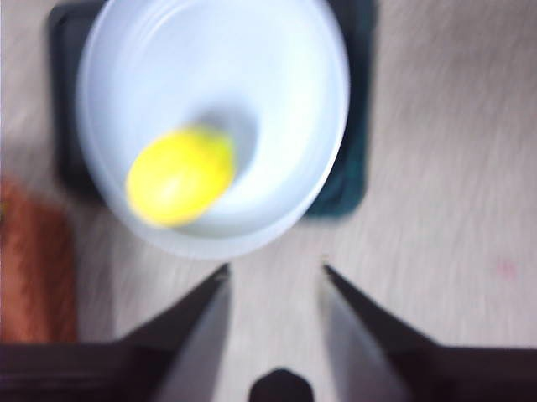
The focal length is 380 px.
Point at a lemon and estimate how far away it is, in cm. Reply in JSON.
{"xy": [183, 171], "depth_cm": 22.3}
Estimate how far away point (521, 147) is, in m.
0.21
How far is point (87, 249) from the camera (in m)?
0.34
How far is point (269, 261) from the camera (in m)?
0.28
